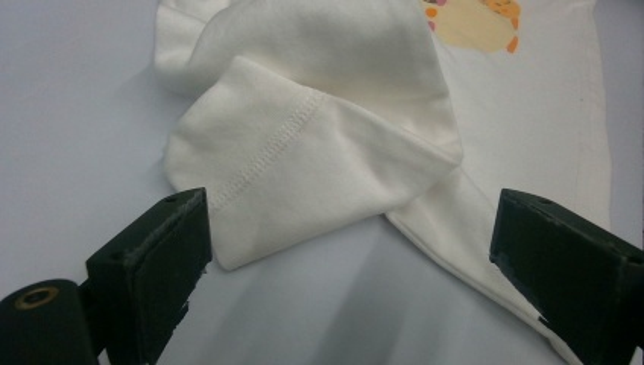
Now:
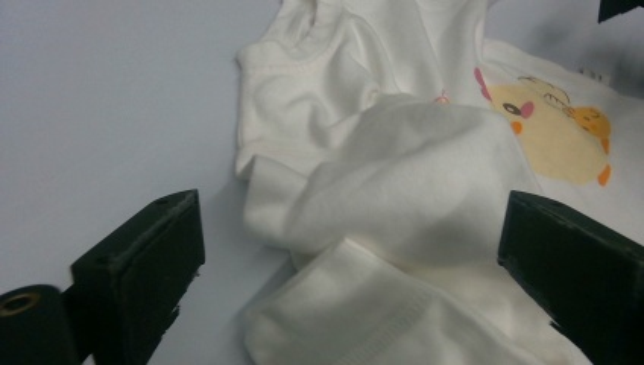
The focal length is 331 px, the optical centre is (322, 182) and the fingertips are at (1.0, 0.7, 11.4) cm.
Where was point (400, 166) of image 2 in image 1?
out of view
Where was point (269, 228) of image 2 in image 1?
[176, 66]
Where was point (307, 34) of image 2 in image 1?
out of view
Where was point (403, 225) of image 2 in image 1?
[289, 29]
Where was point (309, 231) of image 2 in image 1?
[208, 54]
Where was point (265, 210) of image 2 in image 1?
[172, 53]
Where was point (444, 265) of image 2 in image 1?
[341, 80]
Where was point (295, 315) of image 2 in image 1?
[202, 128]
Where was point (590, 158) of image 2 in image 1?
[499, 33]
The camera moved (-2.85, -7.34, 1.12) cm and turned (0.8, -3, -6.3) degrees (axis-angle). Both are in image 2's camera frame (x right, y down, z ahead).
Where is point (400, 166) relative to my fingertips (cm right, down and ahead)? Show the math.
Same point in image 1: out of view, so can't triangulate
Estimated depth: about 12.9 cm
Right of the camera = (x - centre x) * depth / focal length = (400 - 322) * 12.9 / 331 = 3.0 cm
Down from the camera = (y - centre y) * depth / focal length = (166 - 182) * 12.9 / 331 = -0.6 cm
Offset = (right, down, depth) - fingertips = (3.0, -0.6, 12.9) - (1.0, 0.7, 11.4) = (2.0, -1.3, 1.5) cm
If I closed now, would that point be between the fingertips? no
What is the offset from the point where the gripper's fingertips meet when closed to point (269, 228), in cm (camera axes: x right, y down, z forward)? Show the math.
Same point in image 1: (176, 66)
Lens distortion: small
Without the rotation = (176, 66) rotated by (-0.8, 3, 6.3) degrees = (210, 59)
Shift in y = 59 - 228 = -169 px
Pixels from centre = 59 - 182 = -123 px
Depth = (focal length * move down - pixels from centre * move ahead) / shift = (331 * (-7.34) - (-123) * 1.12) / (-169) = (-2429.54 - (-137.76)) / (-169) = -2291.78 / (-169) = 13.6 cm
Right of the camera = (x - centre x) * depth / focal length = (269 - 322) * 13.6 / 331 = -2.2 cm
Down from the camera = (y - centre y) * depth / focal length = (228 - 182) * 13.6 / 331 = 1.9 cm
Offset = (right, down, depth) - fingertips = (-2.2, 1.9, 13.6) - (1.0, 0.7, 11.4) = (-3.2, 1.2, 2.2) cm
If I closed now, would that point be between the fingertips? no
